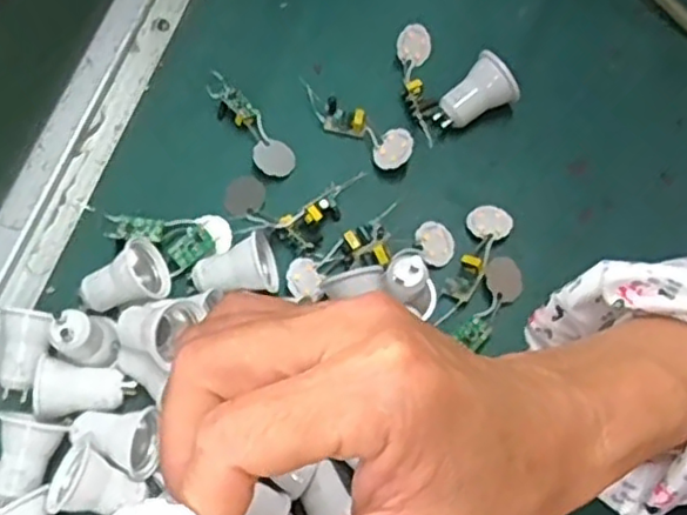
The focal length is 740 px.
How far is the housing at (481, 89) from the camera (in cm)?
43.2
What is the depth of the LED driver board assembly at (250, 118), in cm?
43.5
